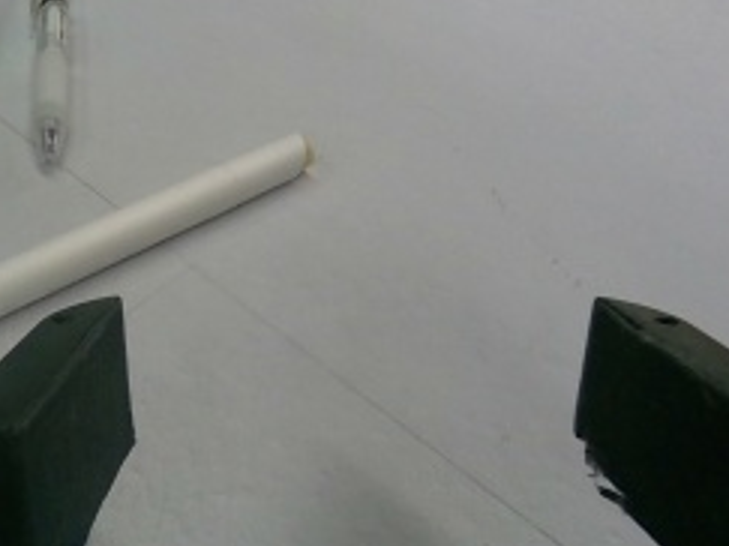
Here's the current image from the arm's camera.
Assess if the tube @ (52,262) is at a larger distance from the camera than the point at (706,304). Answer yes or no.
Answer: no
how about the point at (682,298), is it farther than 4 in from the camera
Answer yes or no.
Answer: yes
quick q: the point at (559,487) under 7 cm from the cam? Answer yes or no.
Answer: no
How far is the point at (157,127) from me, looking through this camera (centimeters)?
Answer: 21.7 cm
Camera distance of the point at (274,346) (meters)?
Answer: 0.165 m
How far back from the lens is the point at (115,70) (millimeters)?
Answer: 236 mm
